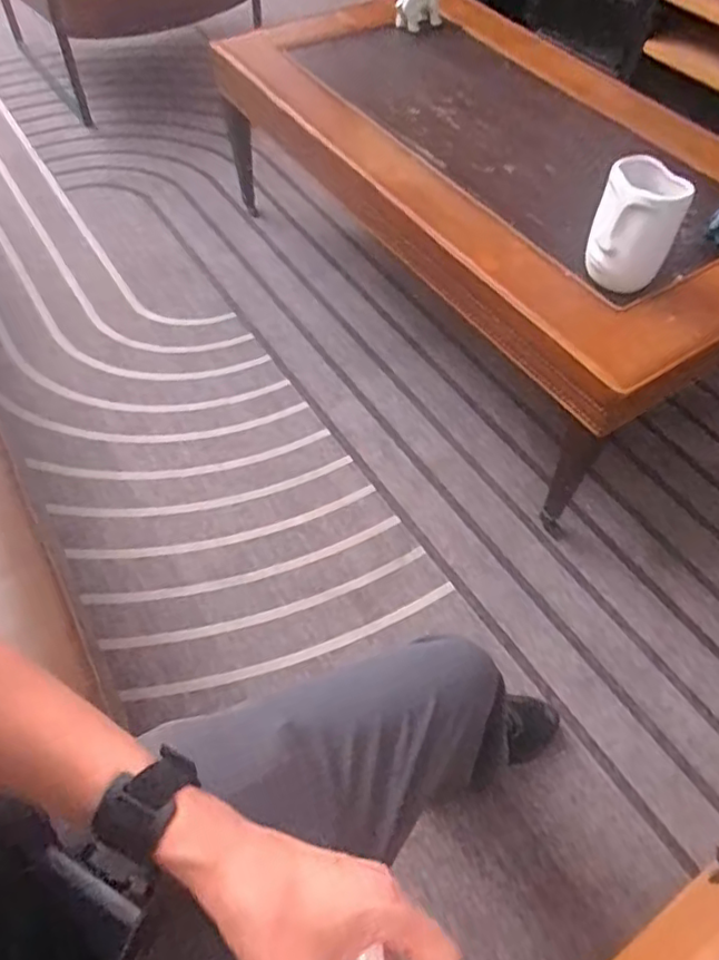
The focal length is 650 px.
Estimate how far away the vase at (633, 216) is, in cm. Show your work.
Edge pixels: (660, 161), (603, 289)
Actual size: about 23.8 cm
Size in pixels = sqrt((660 - 603)^2 + (289 - 161)^2) = 140 px
Distance = focal length * actual size / size in pixels = 650 * 23.8 / 140 = 110.5 cm
